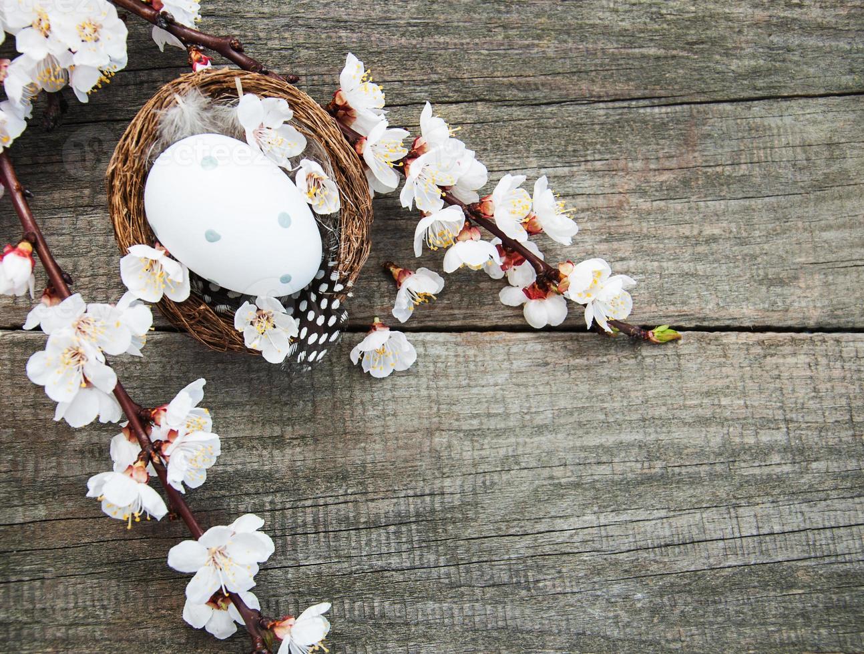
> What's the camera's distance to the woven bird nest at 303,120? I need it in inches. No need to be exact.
It's 10 inches away.
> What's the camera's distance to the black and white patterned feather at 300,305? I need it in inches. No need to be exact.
It's 11 inches away.
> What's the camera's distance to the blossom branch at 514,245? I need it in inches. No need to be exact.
It's 11 inches away.
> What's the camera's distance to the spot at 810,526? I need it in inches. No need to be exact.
It's 12 inches away.
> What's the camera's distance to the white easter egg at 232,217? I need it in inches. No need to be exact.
It's 9 inches away.
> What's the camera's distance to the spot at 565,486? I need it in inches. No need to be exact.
It's 11 inches away.
